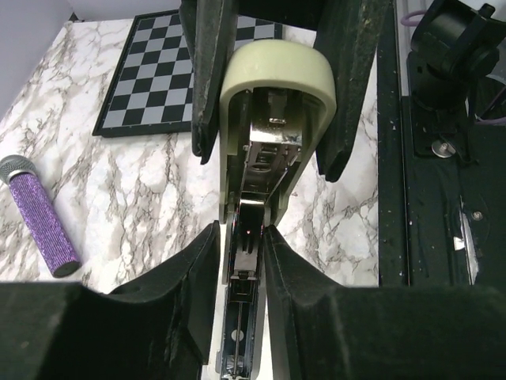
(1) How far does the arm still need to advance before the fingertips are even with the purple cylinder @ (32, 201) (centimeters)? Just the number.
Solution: 20.1
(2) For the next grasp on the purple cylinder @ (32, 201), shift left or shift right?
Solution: left
